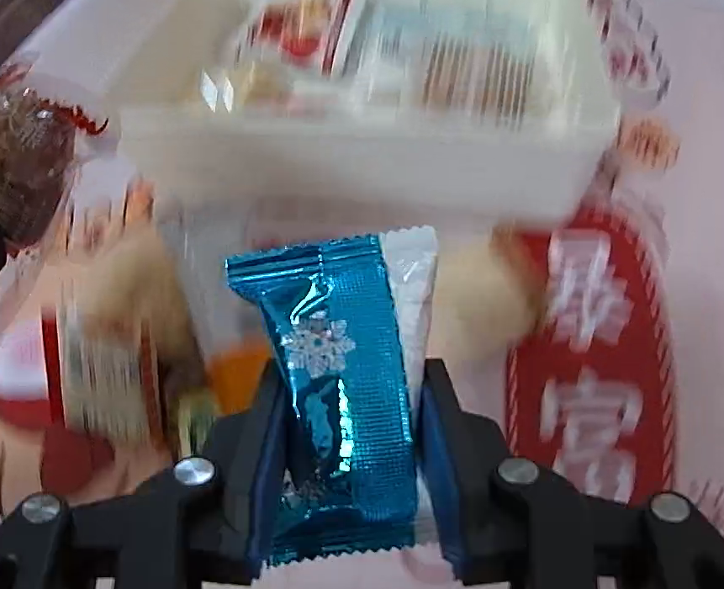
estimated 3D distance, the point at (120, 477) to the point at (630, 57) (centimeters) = 48.7
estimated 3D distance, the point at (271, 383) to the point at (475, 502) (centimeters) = 5.0
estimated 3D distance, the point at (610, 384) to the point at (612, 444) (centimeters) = 3.2
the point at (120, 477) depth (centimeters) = 24.8
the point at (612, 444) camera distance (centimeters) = 22.7
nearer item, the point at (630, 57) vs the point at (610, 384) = point at (610, 384)
